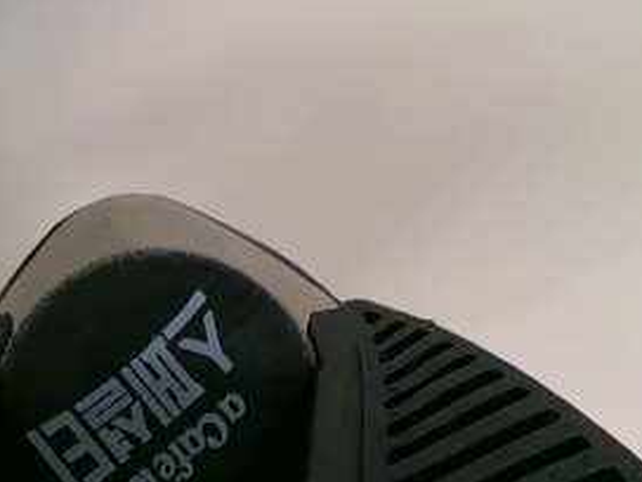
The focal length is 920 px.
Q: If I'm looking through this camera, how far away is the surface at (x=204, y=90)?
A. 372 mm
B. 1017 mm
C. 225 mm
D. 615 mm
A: A. 372 mm
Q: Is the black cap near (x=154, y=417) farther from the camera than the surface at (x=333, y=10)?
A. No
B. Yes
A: A. No
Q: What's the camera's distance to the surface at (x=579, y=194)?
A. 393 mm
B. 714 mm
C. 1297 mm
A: A. 393 mm
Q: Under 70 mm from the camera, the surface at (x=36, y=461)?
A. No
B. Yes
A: A. No
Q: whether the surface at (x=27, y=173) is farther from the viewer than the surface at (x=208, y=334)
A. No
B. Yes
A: B. Yes
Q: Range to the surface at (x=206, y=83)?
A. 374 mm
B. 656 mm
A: A. 374 mm
